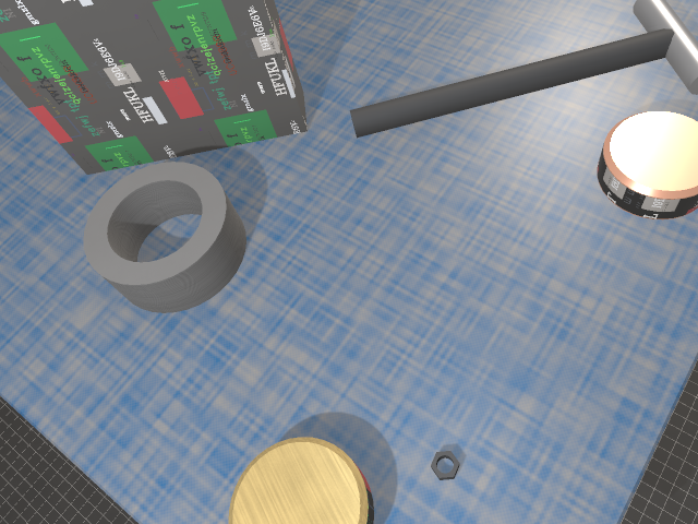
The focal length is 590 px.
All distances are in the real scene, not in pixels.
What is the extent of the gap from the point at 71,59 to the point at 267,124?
0.16 metres

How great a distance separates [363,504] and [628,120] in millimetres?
344

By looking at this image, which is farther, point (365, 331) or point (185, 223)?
point (185, 223)

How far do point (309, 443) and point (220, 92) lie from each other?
0.30 metres

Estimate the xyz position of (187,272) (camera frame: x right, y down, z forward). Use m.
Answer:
(-0.118, 0.008, 0.439)

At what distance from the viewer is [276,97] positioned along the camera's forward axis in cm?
51.0

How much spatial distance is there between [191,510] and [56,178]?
13.65 inches

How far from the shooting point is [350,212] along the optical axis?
0.49 metres

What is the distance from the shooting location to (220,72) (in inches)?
18.97

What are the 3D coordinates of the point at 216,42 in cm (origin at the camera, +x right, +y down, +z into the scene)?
(-10.1, -16.8, 45.7)

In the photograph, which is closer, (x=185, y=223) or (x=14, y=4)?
(x=14, y=4)

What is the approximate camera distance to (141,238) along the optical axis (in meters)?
0.51

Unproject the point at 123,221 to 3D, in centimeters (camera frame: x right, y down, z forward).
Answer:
(-18.2, -3.3, 48.8)

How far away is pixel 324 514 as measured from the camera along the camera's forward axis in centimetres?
34.6

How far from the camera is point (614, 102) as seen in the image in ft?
1.66

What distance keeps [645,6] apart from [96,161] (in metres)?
0.52

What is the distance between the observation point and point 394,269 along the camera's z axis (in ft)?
1.51

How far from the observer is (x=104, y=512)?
3.756ft

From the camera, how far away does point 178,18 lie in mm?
437

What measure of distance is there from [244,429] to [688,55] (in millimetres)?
468
